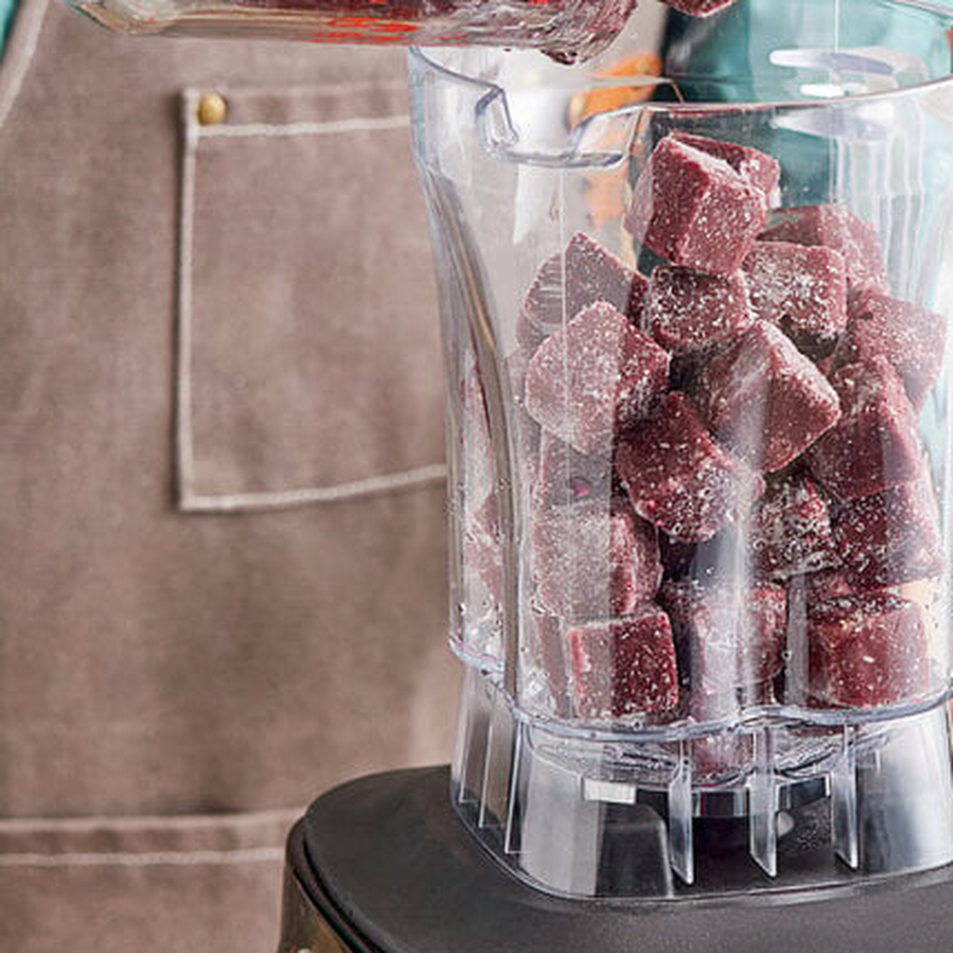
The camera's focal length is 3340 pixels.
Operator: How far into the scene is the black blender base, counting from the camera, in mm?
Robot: 821 millimeters from the camera.
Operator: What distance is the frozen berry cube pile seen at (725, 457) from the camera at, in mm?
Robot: Roughly 796 millimeters from the viewpoint.
